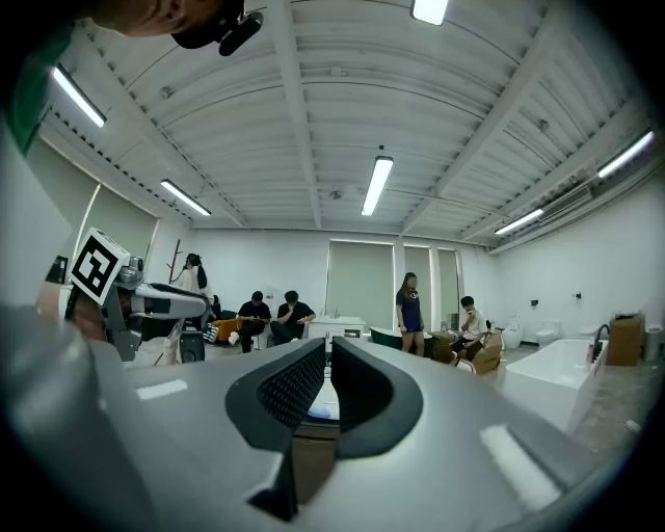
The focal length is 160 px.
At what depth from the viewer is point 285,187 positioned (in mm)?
2251

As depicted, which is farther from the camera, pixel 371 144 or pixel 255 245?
pixel 255 245

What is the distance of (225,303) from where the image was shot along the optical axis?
10.490 ft

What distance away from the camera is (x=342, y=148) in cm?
161.4

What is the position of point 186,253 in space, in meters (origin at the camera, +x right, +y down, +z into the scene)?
(-3.900, -0.203, 3.431)

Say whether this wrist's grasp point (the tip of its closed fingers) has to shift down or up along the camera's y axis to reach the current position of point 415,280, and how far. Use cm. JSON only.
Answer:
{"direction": "down", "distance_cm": 25.5}

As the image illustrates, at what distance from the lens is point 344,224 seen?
338.1 cm

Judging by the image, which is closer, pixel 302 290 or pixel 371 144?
pixel 371 144

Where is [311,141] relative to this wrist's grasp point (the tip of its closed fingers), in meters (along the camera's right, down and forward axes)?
(-0.202, -1.407, 1.439)

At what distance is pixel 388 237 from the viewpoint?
3.572 meters

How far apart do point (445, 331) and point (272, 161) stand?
416.7 cm

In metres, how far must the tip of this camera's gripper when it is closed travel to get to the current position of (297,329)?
2.609

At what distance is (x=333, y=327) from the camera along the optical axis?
8.542 feet

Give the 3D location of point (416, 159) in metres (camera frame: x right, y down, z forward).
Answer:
(1.079, -1.261, 1.626)

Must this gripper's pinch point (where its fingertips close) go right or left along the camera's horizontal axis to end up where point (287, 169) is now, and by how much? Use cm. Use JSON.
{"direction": "left", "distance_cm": 58.6}

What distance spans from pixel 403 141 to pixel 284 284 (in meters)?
3.212

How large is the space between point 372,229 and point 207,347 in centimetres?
399.3

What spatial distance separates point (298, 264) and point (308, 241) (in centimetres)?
56.8

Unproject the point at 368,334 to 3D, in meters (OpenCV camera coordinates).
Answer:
(0.809, 1.539, 3.070)

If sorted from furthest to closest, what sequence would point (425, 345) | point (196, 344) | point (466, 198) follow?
point (425, 345), point (466, 198), point (196, 344)

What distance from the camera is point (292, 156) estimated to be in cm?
176.3

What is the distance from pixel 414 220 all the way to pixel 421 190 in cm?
67.4

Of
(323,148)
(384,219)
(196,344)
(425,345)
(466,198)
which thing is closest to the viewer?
(196,344)

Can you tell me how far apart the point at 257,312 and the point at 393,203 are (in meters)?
3.045

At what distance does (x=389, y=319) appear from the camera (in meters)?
3.219

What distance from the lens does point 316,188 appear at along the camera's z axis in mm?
2273

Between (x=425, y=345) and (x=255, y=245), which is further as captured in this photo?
(x=255, y=245)
